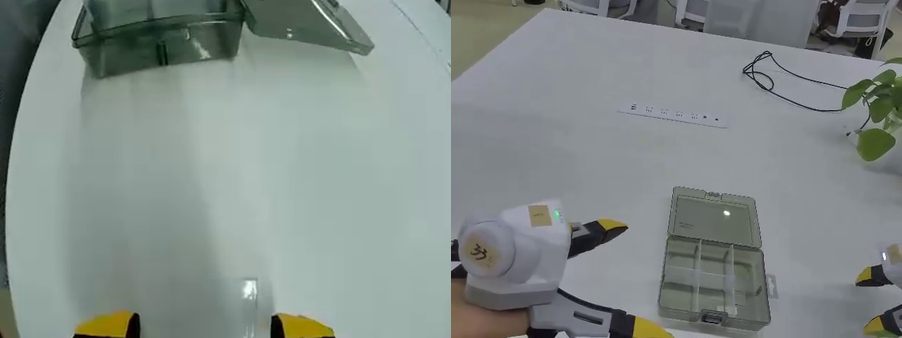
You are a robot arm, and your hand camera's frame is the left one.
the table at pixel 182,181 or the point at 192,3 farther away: point at 192,3
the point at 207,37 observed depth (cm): 14.8
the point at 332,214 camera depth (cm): 14.0
